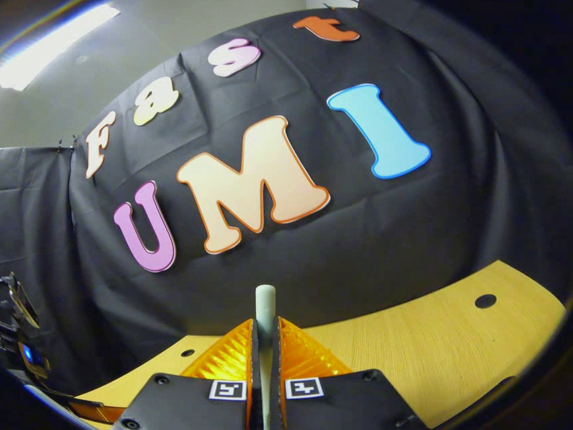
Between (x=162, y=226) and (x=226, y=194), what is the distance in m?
0.25

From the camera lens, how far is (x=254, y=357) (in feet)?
0.26

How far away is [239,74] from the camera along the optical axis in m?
0.54

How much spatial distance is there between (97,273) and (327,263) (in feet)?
3.33

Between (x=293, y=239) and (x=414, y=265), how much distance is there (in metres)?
0.30

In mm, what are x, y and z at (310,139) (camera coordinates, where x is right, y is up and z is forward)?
(63, 213, 506)

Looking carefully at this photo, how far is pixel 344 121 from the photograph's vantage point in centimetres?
48.0

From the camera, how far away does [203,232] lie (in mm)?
585

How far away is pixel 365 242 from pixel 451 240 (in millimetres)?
227

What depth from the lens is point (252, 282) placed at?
21.82 inches

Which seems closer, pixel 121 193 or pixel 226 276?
pixel 226 276

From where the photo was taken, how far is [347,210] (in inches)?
18.98

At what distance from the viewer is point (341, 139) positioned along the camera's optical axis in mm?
484

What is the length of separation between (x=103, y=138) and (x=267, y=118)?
2.702 ft

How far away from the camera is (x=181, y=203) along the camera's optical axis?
1.958 feet

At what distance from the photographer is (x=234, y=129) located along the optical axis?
556 millimetres

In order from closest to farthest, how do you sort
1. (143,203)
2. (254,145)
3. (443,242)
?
(443,242) < (254,145) < (143,203)

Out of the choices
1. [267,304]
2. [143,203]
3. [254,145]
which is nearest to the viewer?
[267,304]

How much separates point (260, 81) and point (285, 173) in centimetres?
34.7

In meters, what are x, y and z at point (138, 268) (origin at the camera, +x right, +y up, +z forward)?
(-0.553, -0.221, 0.649)

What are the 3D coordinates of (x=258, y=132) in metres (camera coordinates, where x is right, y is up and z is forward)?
(-0.069, 0.250, 0.537)

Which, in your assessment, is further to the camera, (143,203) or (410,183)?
(143,203)

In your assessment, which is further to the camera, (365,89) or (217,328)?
(217,328)
